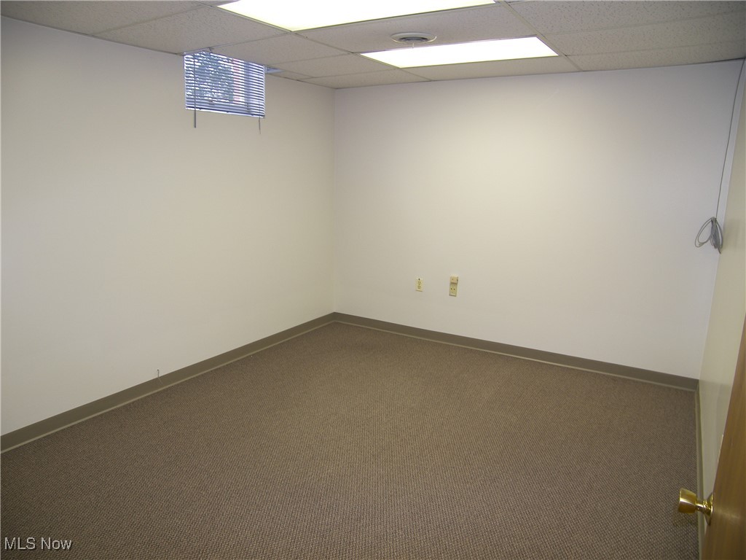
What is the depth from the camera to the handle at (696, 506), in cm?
104.1
